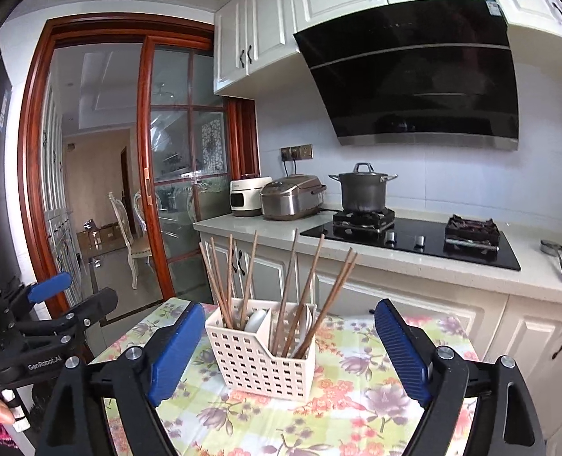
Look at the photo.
From the camera's viewpoint, the farther of the spot at (239, 403) and the spot at (331, 207) is the spot at (331, 207).
Along the camera's viewing axis, the spot at (492, 210) is seven hundred eighty-nine millimetres out.
Taking depth into account, the spot at (161, 85) and the spot at (399, 405) are one thousand eight hundred fifty-four millimetres apart.
